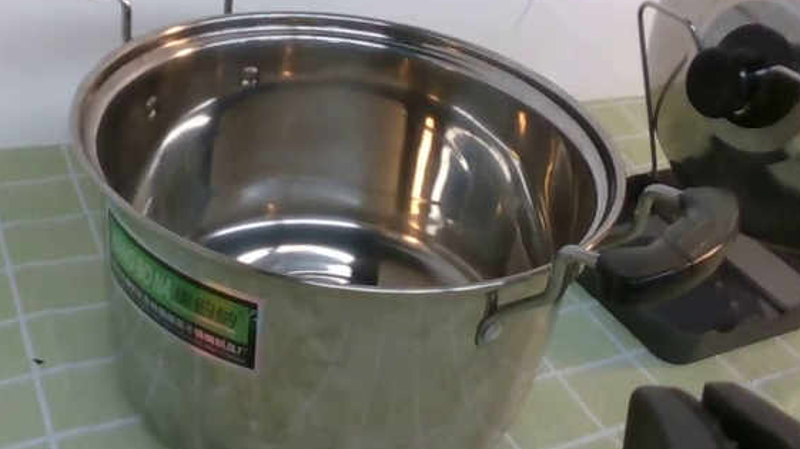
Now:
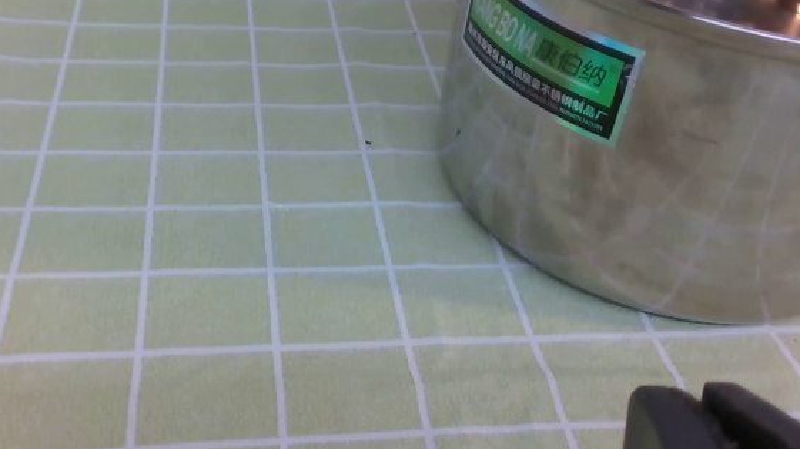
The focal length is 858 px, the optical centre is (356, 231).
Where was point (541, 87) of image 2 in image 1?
[185, 327]
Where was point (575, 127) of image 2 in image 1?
[222, 360]
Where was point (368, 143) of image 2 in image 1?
[40, 362]
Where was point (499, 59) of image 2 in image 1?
[144, 298]
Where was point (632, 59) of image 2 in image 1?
[255, 305]
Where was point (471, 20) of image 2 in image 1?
[114, 258]
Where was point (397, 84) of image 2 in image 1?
[69, 283]
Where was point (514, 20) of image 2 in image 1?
[148, 267]
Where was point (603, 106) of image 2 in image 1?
[242, 343]
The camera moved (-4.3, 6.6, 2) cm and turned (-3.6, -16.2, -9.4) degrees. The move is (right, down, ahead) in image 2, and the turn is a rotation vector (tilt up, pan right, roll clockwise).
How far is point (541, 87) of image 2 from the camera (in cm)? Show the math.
Same point in image 1: (185, 327)
Lens distortion: small
Without the rotation = (185, 327) rotated by (3.6, 16.2, 9.4) degrees = (421, 263)
Disparity in y = 263 − 87 = 176 px
Pixels from centre = 263 − 231 = 32 px
Depth = (focal length × move down − pixels from centre × move ahead) ÷ disparity = (858 × 6.6 − 32 × 2) ÷ 176 = (5662.8 − 64) ÷ 176 = 5598.8 ÷ 176 = 31.8 cm
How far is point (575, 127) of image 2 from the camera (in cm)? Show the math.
Same point in image 1: (222, 360)
Lens distortion: small
Without the rotation = (222, 360) rotated by (3.6, 16.2, 9.4) degrees = (451, 301)
Disparity in y = 301 − 127 = 174 px
Pixels from centre = 301 − 231 = 70 px
Depth = (focal length × move down − pixels from centre × move ahead) ÷ disparity = (858 × 6.6 − 70 × 2) ÷ 174 = (5662.8 − 140) ÷ 174 = 5522.8 ÷ 174 = 31.7 cm
